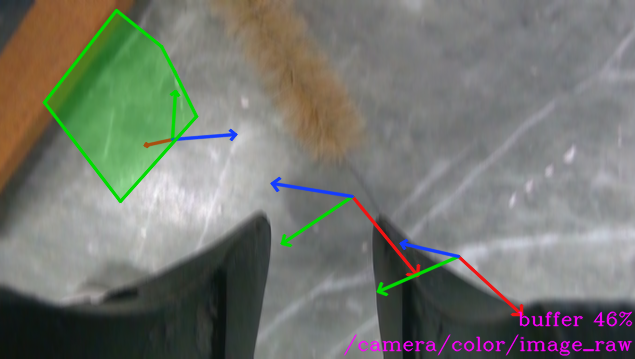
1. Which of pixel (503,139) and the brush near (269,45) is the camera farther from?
pixel (503,139)
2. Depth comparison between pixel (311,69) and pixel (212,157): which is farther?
pixel (212,157)
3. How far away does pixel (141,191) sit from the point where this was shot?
approximately 6.6 in
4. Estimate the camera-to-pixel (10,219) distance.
approximately 6.7 in
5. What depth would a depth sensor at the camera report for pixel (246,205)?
approximately 6.7 in
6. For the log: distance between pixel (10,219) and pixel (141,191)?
approximately 2.2 in
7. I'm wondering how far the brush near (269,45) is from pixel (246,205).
approximately 2.6 in
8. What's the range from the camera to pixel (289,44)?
approximately 5.4 in
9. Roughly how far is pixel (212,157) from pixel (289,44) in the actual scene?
approximately 2.2 in
